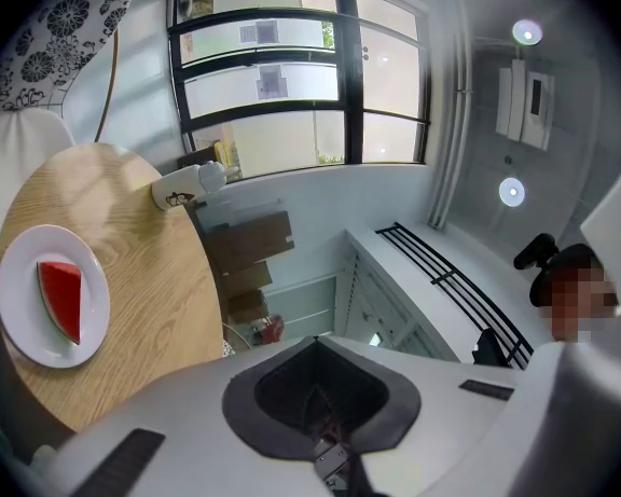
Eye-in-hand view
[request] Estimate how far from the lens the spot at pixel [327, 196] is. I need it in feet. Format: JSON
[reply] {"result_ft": 8}
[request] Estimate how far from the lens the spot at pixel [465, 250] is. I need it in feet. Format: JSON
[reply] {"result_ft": 8}
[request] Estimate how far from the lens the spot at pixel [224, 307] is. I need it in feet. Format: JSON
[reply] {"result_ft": 8}
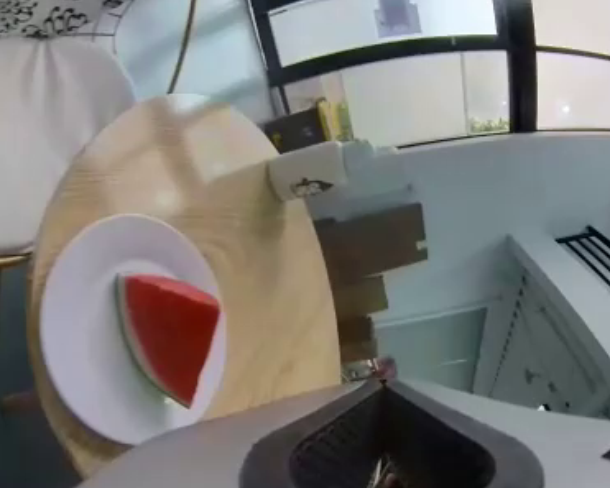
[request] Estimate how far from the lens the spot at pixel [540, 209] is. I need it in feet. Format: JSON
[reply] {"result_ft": 6}
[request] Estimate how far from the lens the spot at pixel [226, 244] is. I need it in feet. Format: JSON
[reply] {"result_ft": 1}
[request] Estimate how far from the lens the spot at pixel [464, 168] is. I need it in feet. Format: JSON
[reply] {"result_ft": 6}
